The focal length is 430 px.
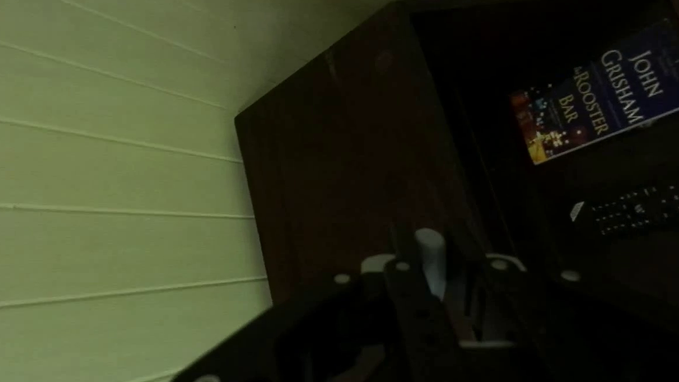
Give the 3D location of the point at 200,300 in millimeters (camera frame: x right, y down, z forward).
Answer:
(-157, 124, 486)

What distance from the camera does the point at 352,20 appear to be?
102.1 centimetres

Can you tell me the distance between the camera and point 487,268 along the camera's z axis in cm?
12.4

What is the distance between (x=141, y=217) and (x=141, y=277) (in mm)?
66

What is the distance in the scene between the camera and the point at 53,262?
0.390m

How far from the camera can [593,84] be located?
20.56 inches

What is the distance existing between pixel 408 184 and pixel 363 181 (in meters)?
0.055

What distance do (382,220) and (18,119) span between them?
362mm

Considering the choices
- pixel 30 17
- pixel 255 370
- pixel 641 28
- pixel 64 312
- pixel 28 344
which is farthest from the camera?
pixel 641 28

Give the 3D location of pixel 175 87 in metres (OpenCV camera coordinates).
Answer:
(-0.216, -0.137, 0.575)

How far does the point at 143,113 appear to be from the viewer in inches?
20.56

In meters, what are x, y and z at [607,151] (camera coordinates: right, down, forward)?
(0.339, -0.051, 0.532)

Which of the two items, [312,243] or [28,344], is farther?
[312,243]

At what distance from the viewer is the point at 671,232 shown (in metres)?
0.485

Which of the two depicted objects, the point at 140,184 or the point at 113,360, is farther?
the point at 140,184

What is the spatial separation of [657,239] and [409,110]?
13.38 inches

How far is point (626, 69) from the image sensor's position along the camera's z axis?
50.2cm

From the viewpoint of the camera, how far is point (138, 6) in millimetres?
583

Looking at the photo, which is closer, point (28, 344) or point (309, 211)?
point (28, 344)

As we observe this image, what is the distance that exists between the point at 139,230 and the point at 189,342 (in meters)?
0.131

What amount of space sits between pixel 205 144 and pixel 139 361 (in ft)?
0.913

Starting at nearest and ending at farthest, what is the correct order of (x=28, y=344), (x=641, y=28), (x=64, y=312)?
(x=28, y=344) → (x=64, y=312) → (x=641, y=28)

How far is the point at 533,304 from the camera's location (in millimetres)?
99
